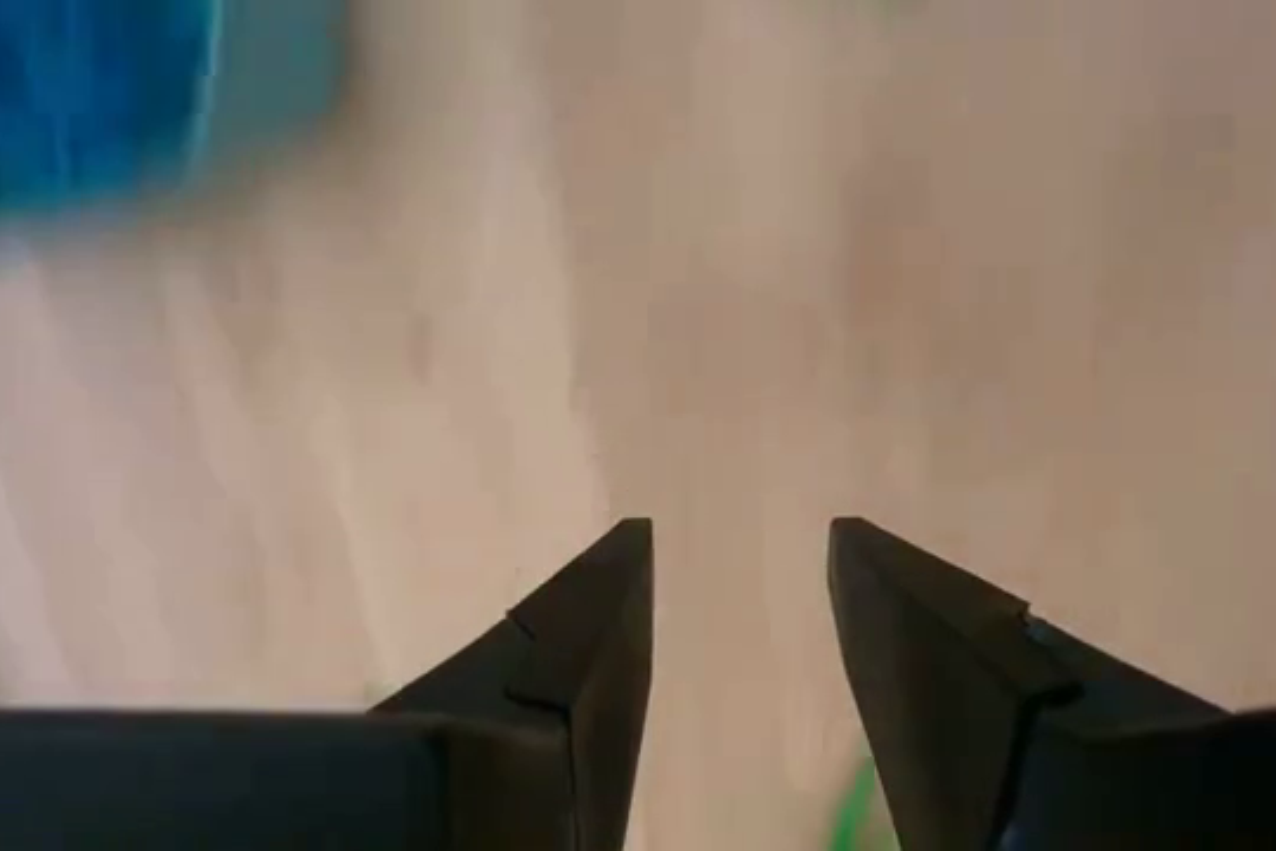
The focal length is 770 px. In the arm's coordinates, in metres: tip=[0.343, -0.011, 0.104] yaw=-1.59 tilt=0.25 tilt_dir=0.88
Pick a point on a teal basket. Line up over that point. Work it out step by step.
Teal basket: pixel (86, 98)
Going straight down, the gripper lands at: (785, 427)
Error right in the picture: about -0.185 m
Error up in the picture: about 0.089 m
Picture right, in the arm's axes = (cos(yaw), sin(yaw)) = (cos(-1.59), sin(-1.59)) = (-0.019, -1.000)
Picture up, in the arm's axes = (-sin(yaw), cos(yaw)) = (1.000, -0.019)
Move = error right * picture right + error up * picture up = -0.185 * (-0.019, -1.000) + 0.089 * (1.000, -0.019) = (0.093, 0.183) m
Goal = tip + move = (0.343, -0.011) + (0.093, 0.183) = (0.436, 0.172) m
Distance to move = sqrt(0.093^2 + 0.183^2) = 0.205 m
Already lined up (within 0.02 m)? 0.205 >= 0.02, so no
